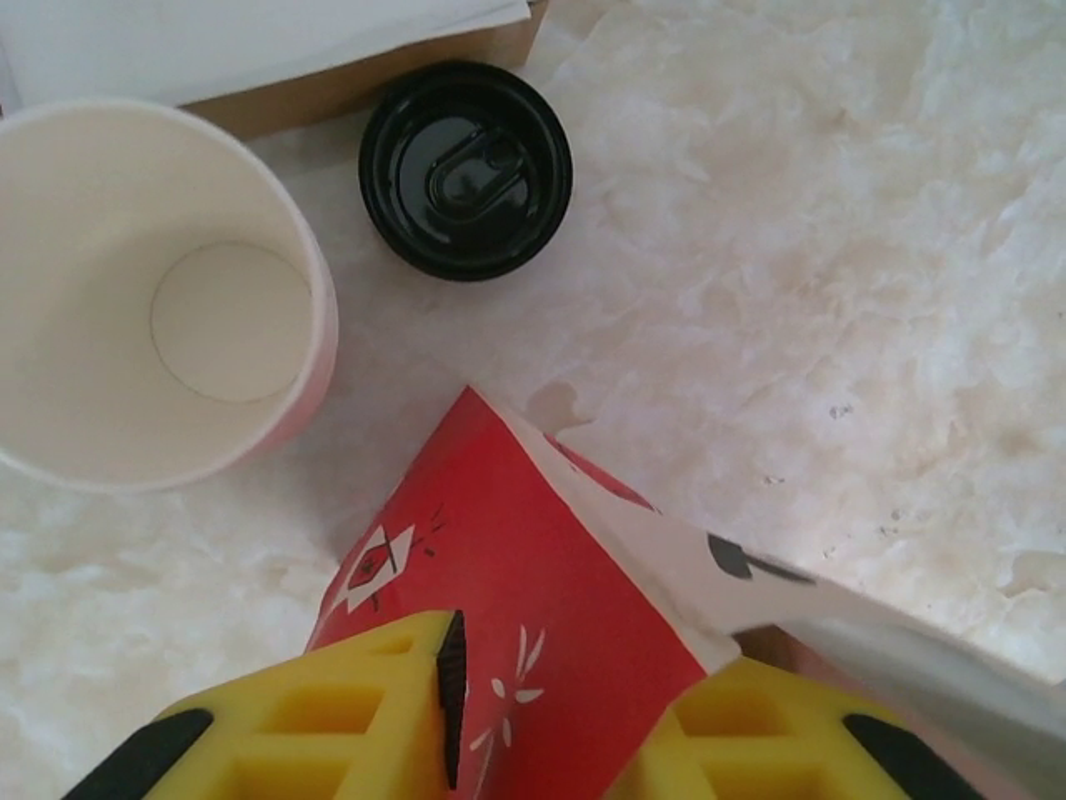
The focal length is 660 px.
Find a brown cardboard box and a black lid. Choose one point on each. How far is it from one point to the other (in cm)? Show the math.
Brown cardboard box: at (312, 99), depth ~ 26.5 cm
Black lid: at (463, 154), depth ~ 29.1 cm
Gap in the image plane ~ 6.1 cm
Depth gap = 29.1 - 26.5 = 2.6 cm
Distance = sqrt(gap in the image plane**2 + depth gap**2) = sqrt(6.1**2 + 2.6**2) = 6.6 cm
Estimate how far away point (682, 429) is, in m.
0.34
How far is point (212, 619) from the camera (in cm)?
30.4
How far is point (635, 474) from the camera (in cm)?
33.5
